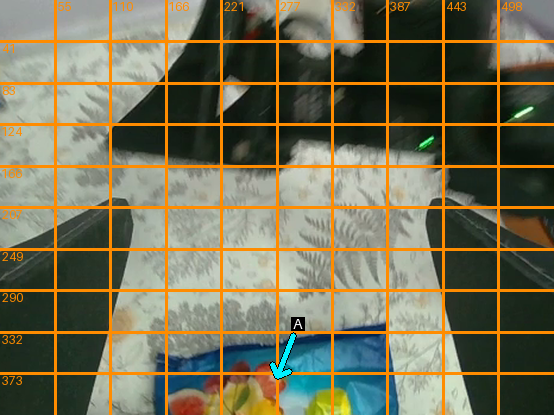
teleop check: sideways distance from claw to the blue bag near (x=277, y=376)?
left 0.7 centimeters
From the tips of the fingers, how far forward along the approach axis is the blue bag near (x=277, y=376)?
3.5 centimeters
